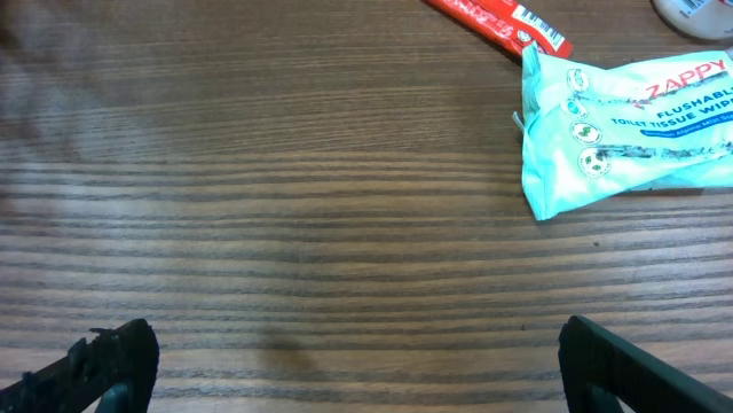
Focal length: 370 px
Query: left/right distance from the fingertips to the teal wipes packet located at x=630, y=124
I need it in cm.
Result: Right by 12.5 cm.
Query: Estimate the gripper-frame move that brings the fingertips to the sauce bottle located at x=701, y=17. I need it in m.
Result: Right by 0.210 m, up by 0.077 m and forward by 0.190 m.
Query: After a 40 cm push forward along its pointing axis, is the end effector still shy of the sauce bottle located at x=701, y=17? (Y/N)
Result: N.
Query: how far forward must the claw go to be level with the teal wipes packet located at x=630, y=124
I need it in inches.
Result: 4.1 in.
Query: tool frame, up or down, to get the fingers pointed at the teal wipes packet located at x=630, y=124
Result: Up.
